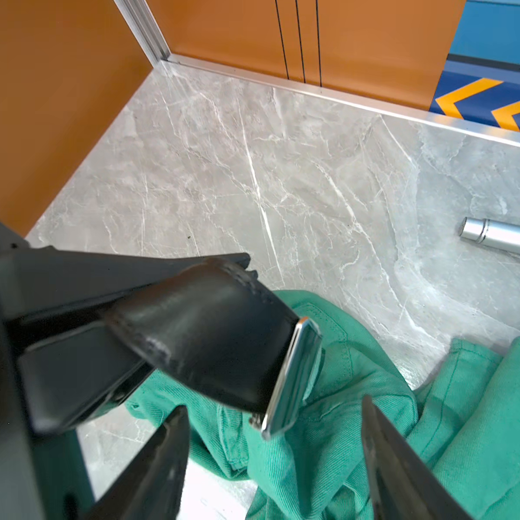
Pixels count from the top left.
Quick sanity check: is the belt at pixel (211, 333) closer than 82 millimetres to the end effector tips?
Yep.
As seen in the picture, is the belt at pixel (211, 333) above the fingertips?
Yep.
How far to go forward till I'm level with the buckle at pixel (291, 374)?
Approximately 0.008 metres.
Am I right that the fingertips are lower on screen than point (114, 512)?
Nope.
